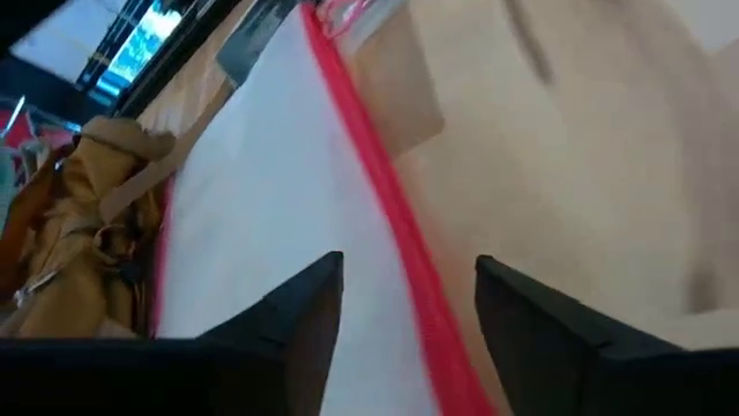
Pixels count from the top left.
(1) Which of pixel 105,19 and pixel 120,175 is the camera farther from?
Solution: pixel 105,19
(2) Looking at this photo, what's the depth of pixel 674,321 (mm)?
Solution: approximately 100 mm
(3) Range to pixel 570,313 (mm)?
Solution: approximately 70 mm
(4) So how far away from us is pixel 457,198 in this picture (mm)?
Solution: approximately 159 mm
